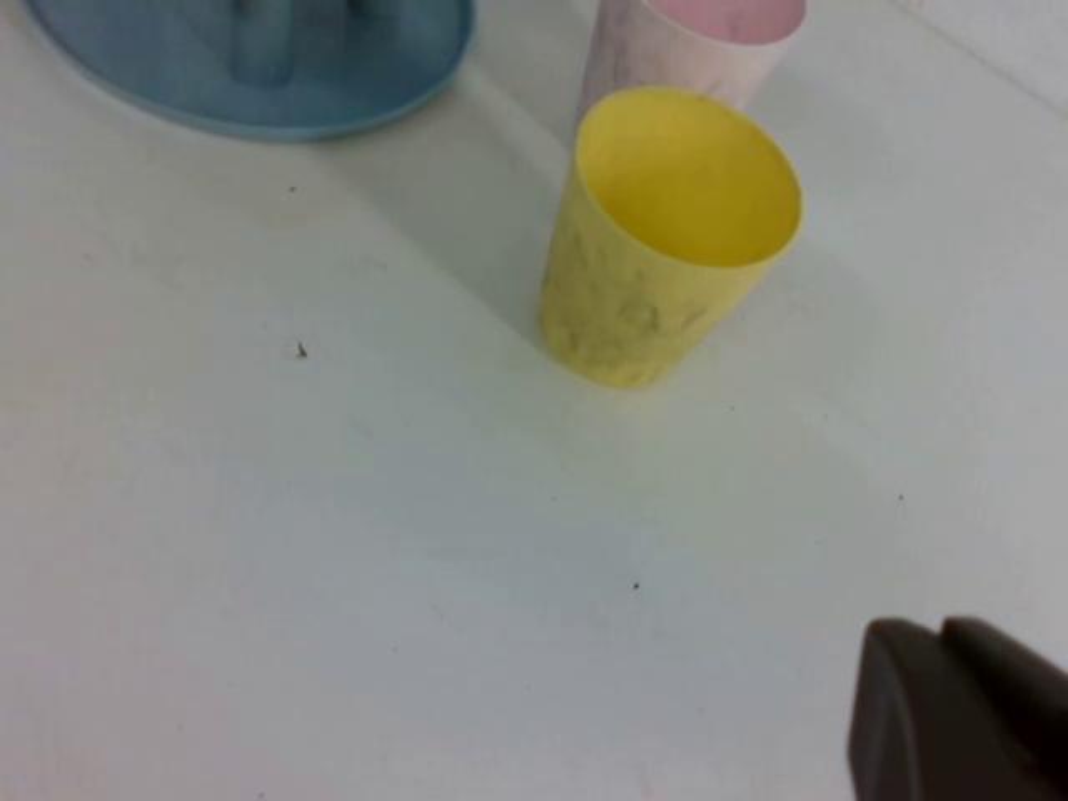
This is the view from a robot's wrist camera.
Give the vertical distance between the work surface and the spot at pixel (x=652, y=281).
7.3 cm
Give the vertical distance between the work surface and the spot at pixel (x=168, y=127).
0.0 cm
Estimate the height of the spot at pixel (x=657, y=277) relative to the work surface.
7.6 cm
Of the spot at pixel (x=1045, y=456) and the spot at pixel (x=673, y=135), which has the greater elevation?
the spot at pixel (x=673, y=135)
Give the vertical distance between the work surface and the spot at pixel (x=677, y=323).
5.5 cm
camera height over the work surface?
29.7 cm
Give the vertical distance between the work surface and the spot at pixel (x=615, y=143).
6.9 cm
